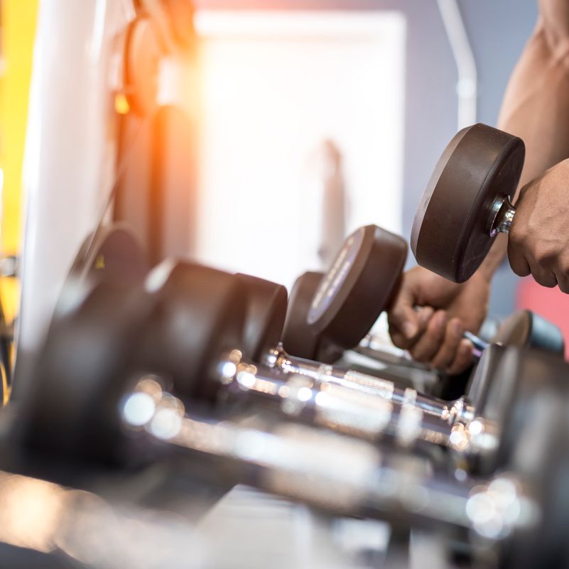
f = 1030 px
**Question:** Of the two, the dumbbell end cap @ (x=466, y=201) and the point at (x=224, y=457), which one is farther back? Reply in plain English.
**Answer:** The dumbbell end cap @ (x=466, y=201) is farther.

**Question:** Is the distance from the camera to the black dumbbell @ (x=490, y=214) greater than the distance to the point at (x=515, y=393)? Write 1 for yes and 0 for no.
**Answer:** 1

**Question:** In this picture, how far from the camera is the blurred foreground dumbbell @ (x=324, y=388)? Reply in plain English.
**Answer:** Somewhere near 71.4 cm.

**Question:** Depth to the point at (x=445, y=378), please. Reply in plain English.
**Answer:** Roughly 111.5 cm.

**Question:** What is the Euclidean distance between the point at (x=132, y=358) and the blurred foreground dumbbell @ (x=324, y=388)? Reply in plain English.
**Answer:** Straight line: 15.5 cm.

